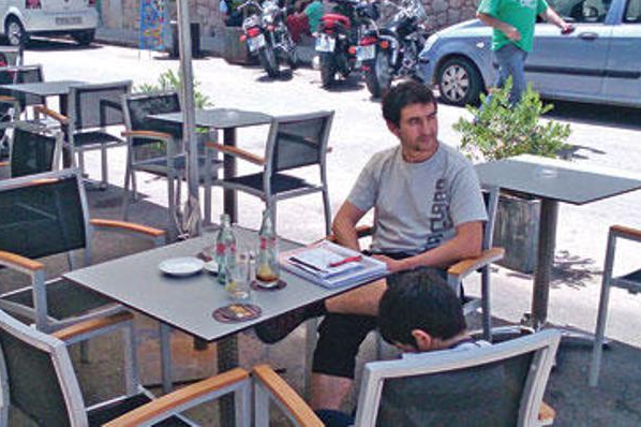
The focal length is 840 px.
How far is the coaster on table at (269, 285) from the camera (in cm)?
270.9
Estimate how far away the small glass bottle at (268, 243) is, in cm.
277.0
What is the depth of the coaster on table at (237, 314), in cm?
248.0
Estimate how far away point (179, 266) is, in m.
2.85
